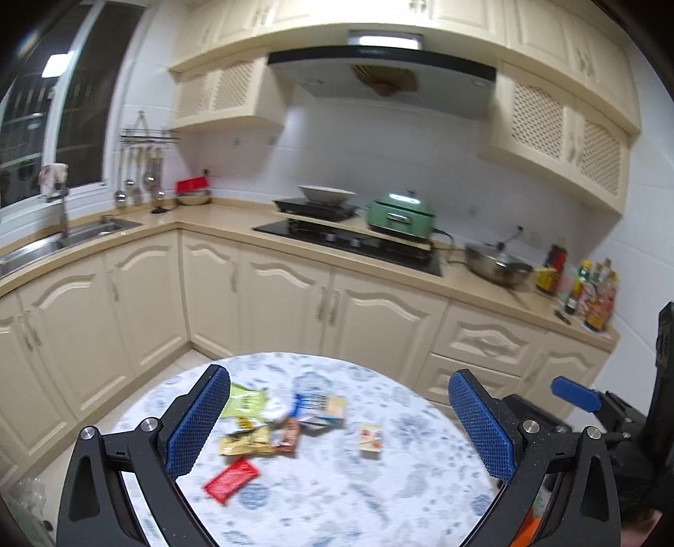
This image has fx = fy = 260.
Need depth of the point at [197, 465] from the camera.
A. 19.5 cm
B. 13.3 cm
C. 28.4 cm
C.
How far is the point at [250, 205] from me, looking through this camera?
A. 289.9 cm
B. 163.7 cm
B.
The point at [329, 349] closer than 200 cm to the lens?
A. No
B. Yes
B.
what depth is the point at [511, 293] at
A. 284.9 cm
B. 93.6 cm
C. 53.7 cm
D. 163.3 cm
B.
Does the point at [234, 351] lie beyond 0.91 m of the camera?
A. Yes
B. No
A.
